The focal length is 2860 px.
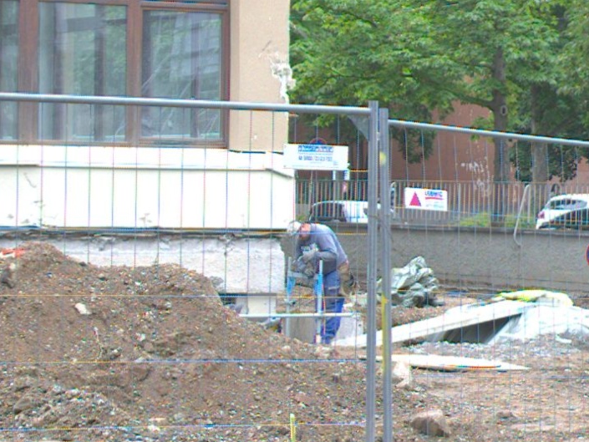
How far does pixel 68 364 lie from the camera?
809 inches

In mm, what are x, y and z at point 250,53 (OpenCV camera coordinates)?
(-518, -1967, 33832)

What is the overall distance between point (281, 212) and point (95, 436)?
50.4ft

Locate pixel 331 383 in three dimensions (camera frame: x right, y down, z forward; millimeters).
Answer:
(276, 1207, 21370)

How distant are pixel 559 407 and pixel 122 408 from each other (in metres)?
5.18

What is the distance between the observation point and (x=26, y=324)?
2069 cm

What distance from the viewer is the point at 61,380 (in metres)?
19.5

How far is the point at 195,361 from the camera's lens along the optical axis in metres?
21.0

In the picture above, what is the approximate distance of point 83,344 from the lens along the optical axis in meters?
20.8

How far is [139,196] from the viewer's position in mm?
32800

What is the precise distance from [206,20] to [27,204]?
3191 mm

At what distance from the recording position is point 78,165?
32451 mm

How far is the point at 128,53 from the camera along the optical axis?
37.8m

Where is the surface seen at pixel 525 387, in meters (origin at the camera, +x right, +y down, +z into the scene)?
(1.99, 1.43, 24.58)

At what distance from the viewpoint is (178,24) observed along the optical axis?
3337 centimetres
